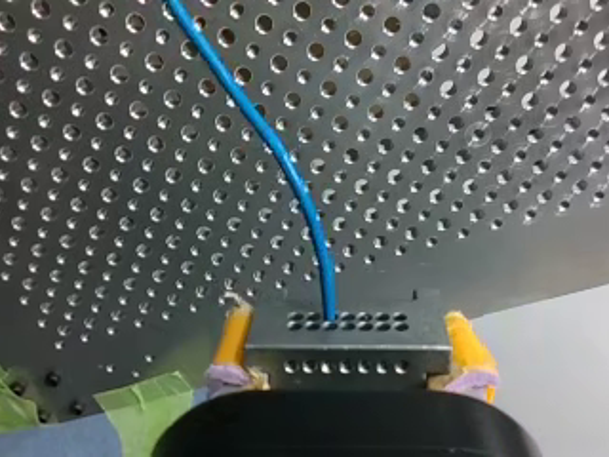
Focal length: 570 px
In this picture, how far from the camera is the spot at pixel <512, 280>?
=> 36.0 cm
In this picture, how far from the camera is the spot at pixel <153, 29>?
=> 29.3 cm
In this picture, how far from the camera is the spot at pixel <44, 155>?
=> 33.0 cm
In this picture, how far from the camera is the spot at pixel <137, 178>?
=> 33.5 cm
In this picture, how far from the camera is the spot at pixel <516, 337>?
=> 38.4 cm
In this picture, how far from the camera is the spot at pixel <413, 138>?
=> 31.6 cm
